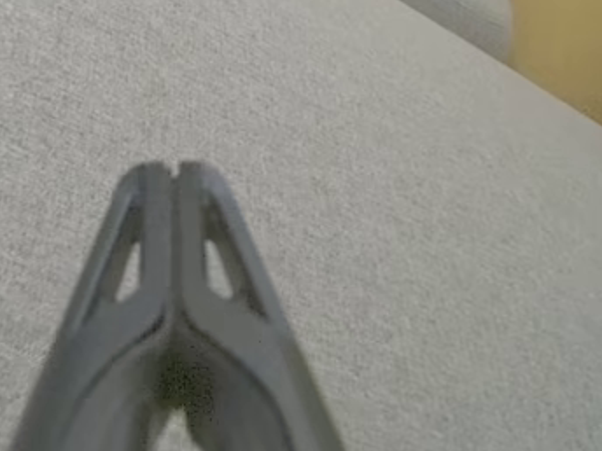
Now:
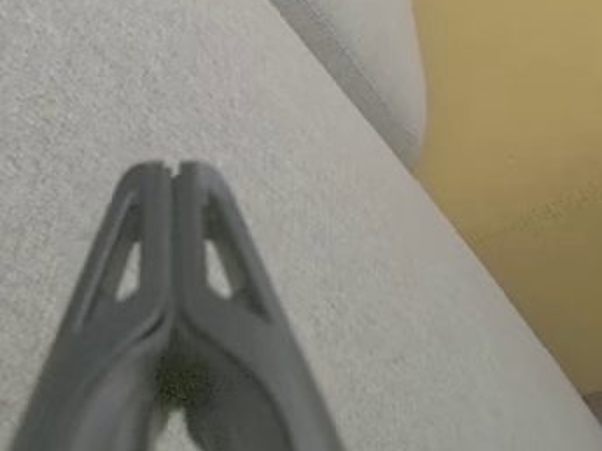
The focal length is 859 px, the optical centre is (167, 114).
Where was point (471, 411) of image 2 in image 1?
out of view
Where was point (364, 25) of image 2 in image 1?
out of view
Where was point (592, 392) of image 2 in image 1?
out of view
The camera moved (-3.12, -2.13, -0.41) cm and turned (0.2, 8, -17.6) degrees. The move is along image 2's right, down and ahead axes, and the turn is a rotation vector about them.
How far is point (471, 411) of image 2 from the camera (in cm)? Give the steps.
In image 1: out of view, so can't triangulate
Depth by eye ≈ 40.4 cm
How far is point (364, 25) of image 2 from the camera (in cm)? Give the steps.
In image 1: out of view, so can't triangulate
Depth by eye ≈ 74.2 cm
